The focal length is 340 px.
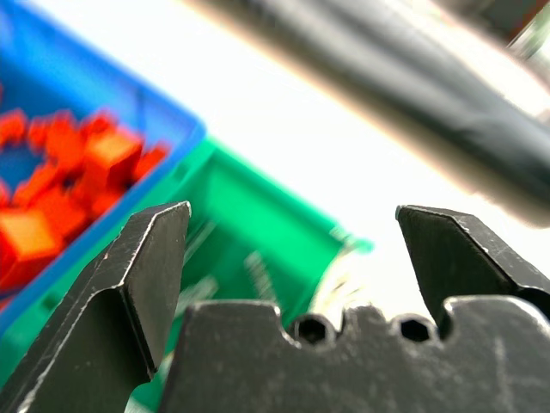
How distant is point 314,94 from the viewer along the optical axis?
1.129 feet

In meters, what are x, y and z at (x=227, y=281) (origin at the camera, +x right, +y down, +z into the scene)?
(-0.032, 0.056, 0.253)

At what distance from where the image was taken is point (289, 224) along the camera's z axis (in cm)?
24.9

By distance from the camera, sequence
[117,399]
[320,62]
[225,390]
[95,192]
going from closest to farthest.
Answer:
[225,390]
[117,399]
[95,192]
[320,62]

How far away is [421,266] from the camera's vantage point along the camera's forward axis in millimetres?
90

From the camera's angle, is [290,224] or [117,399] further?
[290,224]

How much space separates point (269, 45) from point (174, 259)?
12.62 inches

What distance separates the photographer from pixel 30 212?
0.743 ft

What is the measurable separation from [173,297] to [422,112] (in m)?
0.342

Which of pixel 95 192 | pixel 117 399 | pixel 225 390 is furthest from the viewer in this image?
pixel 95 192

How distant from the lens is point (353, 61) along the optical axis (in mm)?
349

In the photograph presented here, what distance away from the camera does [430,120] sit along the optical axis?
349 mm

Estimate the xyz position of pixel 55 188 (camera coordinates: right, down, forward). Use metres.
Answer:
(-0.155, -0.012, 0.242)

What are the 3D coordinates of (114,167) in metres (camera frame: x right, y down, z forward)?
(-0.107, -0.027, 0.232)

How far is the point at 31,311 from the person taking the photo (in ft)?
0.491

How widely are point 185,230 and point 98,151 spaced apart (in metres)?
0.166

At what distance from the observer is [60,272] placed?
0.508 ft

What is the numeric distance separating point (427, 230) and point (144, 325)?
71 mm

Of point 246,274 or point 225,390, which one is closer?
point 225,390

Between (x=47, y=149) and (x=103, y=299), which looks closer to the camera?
(x=103, y=299)

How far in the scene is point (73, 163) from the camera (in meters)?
0.249

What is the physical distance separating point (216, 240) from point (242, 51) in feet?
0.677

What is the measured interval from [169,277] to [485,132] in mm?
372
